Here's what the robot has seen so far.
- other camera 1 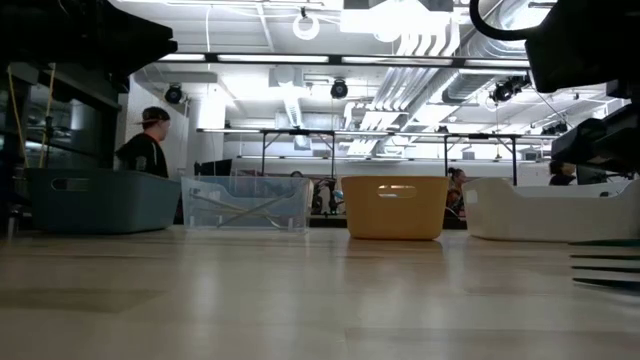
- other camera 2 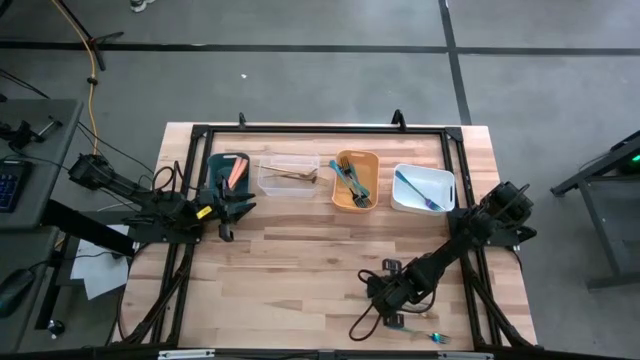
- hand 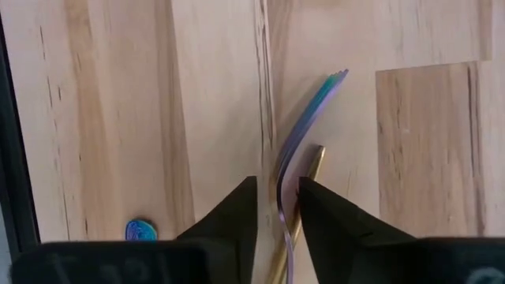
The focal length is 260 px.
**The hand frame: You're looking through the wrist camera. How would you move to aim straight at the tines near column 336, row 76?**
Correction is 0.9 inches right and 1.7 inches up.

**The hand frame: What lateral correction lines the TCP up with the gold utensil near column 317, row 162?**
Looks like 0.6 inches right.

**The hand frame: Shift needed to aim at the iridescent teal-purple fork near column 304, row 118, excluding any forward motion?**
Slide 0.4 inches right and 1.0 inches up.

